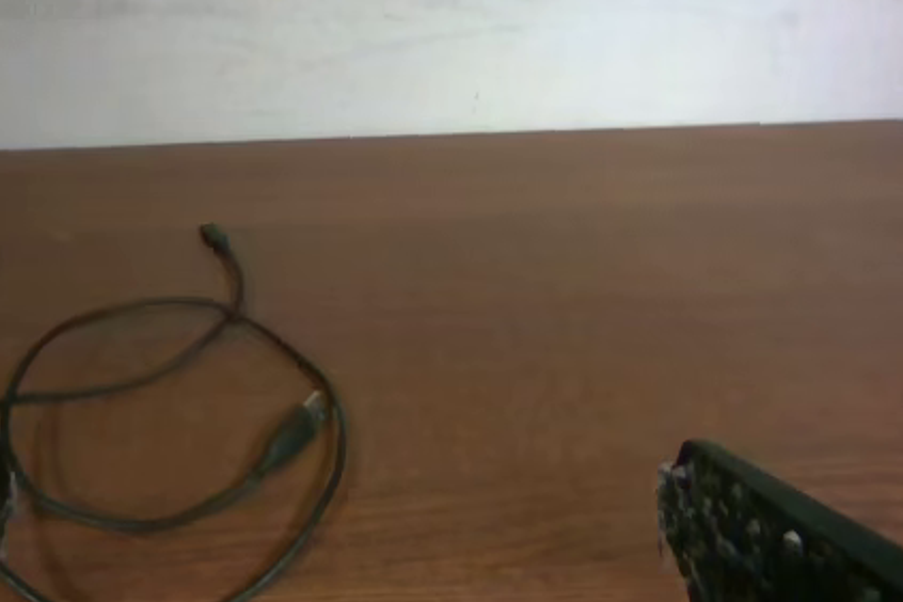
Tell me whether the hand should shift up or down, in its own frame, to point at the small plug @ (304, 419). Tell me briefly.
Shift down.
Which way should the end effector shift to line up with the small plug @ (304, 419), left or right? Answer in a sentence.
Relative to the gripper, the small plug @ (304, 419) is on the left.
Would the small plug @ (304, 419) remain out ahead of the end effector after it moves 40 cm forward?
no
